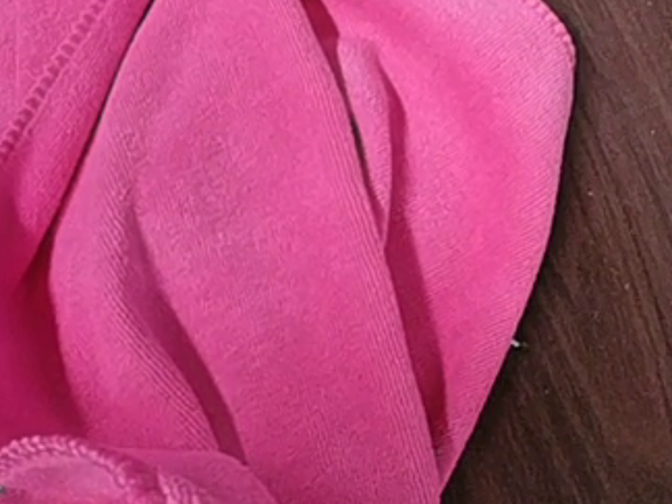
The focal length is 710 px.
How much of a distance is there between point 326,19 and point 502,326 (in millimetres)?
104

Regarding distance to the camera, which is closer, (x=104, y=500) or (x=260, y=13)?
(x=104, y=500)

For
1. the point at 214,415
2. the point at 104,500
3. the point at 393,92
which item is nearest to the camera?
the point at 104,500

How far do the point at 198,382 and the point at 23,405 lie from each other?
4.9cm

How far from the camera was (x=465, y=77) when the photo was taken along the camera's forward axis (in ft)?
0.64

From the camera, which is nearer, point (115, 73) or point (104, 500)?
point (104, 500)

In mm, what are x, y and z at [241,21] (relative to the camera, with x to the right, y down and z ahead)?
(-27, -68, 198)

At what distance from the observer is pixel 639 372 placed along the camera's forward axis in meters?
0.20

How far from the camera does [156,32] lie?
19.9 centimetres

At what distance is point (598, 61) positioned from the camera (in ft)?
0.69

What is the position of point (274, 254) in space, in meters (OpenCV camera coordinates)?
(-0.016, 0.001, 0.186)

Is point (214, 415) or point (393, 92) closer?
point (214, 415)

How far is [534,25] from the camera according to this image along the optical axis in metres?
0.19

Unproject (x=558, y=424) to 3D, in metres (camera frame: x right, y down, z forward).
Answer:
(0.066, 0.050, 0.197)

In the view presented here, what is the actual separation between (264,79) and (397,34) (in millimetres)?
42

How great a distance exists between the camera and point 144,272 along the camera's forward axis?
0.601 ft

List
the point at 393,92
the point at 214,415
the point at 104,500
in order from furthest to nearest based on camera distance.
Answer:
the point at 393,92 → the point at 214,415 → the point at 104,500

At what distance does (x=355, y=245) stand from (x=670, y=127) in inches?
4.36

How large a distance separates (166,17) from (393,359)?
0.392 ft

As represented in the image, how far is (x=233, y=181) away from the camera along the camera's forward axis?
0.619 ft

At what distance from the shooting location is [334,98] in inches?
7.58

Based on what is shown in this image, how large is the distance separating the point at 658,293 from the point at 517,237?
53 millimetres

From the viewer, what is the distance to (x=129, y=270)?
0.18m
